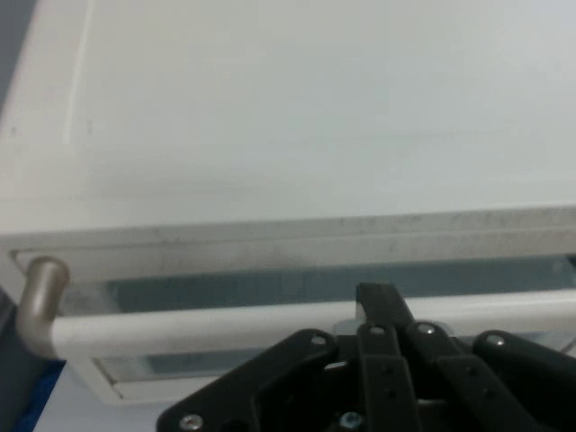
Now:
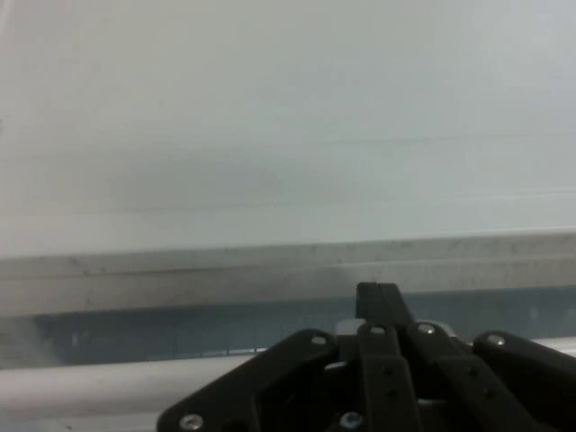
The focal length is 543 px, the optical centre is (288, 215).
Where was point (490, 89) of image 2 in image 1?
[490, 91]
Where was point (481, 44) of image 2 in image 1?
[482, 53]
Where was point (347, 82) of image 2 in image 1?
[370, 86]
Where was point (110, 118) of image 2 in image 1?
[177, 117]
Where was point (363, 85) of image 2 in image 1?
[383, 89]
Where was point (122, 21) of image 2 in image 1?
[182, 38]
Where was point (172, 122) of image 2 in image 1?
[227, 120]
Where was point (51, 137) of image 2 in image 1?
[132, 133]
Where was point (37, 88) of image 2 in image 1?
[116, 94]
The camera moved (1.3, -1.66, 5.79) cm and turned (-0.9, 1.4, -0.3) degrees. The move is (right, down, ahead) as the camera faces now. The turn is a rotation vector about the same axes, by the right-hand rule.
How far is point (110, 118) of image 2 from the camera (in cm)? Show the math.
In image 1: (177, 117)
Lens distortion: small
Without the rotation = (177, 117) rotated by (0.9, -1.4, 0.3) degrees = (163, 107)
Parallax in x = 163 - 110 = 53 px
Pixels from centre = 163 - 288 = -125 px
Depth = (focal length * move right - pixels from centre * move ahead) / parallax = (543 * 1.3 - (-125) * 5.79) / 53 = (705.9 - (-723.75)) / 53 = 1429.65 / 53 = 27.0 cm
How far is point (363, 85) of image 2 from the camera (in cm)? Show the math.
In image 1: (383, 89)
Lens distortion: small
Without the rotation = (383, 89) rotated by (0.9, -1.4, 0.3) degrees = (370, 81)
Parallax in x = 370 - 363 = 7 px, too small to triangulate
Estimated depth: about 28.5 cm
